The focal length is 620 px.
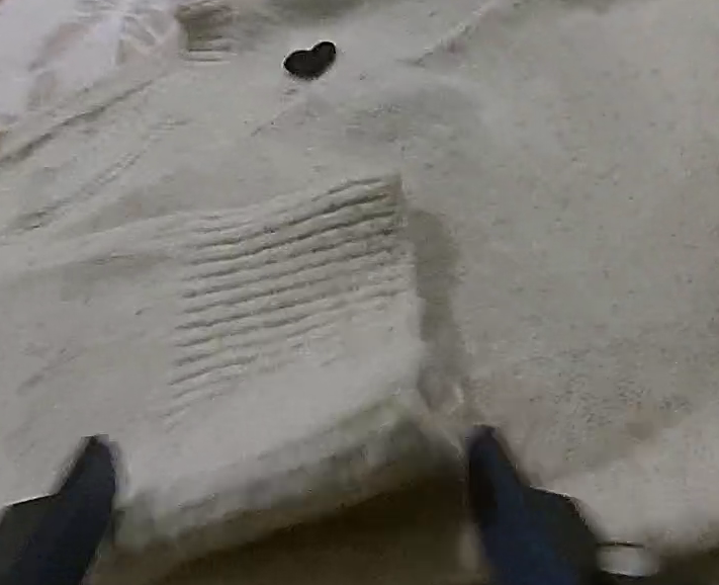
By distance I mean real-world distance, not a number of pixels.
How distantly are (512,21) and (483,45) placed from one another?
0.053 feet

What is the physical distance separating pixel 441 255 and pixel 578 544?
0.330 feet

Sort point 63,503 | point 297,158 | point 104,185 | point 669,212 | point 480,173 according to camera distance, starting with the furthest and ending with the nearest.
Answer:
1. point 104,185
2. point 297,158
3. point 480,173
4. point 669,212
5. point 63,503

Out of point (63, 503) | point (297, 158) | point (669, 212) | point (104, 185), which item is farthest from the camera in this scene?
point (104, 185)

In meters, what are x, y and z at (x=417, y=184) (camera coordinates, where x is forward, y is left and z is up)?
(0.183, -0.017, 0.032)

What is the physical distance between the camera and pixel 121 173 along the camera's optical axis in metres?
0.237

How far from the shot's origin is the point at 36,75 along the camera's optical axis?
0.322 meters

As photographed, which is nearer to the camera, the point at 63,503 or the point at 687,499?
the point at 63,503

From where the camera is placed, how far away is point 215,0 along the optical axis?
0.256 metres

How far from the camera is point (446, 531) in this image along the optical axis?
121 mm

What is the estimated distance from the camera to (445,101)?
0.643 ft

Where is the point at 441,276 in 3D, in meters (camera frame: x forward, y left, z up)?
(0.165, -0.022, 0.004)

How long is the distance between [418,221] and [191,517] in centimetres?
10.3

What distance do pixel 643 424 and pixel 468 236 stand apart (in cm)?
6.9

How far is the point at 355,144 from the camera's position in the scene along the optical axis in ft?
0.651

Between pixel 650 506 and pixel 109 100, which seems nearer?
pixel 650 506

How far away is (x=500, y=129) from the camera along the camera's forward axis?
18.4 cm

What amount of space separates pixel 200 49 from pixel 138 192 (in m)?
0.083

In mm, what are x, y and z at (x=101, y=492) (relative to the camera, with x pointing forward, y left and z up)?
(99, 45, -36)

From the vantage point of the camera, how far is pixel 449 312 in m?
0.159

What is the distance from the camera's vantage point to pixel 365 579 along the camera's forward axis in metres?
0.123

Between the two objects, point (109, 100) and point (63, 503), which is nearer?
point (63, 503)
